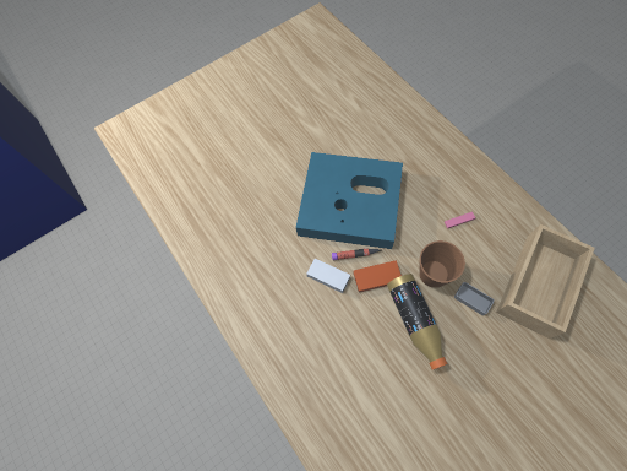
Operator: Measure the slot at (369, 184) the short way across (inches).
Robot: 1.7 inches
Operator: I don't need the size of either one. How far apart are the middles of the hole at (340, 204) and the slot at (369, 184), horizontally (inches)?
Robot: 3.1 inches
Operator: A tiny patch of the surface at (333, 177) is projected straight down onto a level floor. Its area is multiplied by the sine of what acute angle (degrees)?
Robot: 90°
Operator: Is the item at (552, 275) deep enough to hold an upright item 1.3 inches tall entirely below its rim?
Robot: yes
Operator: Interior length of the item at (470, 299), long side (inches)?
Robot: 2.5 inches
